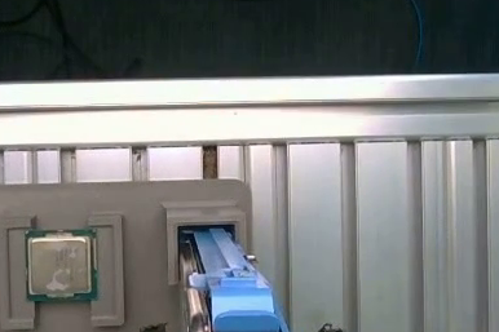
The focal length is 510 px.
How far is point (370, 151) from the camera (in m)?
0.294
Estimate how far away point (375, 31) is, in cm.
113.0
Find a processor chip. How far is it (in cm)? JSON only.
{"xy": [61, 262], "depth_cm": 26.5}
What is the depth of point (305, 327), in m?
0.293
